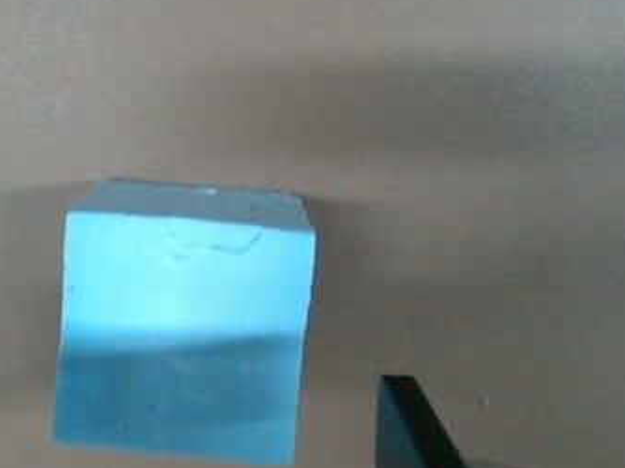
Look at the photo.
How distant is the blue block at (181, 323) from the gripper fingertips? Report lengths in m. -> 0.021 m
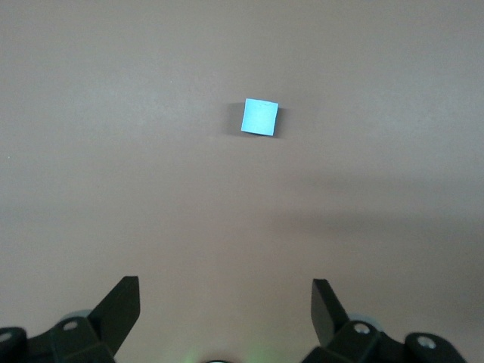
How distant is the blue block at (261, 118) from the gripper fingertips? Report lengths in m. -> 0.420 m
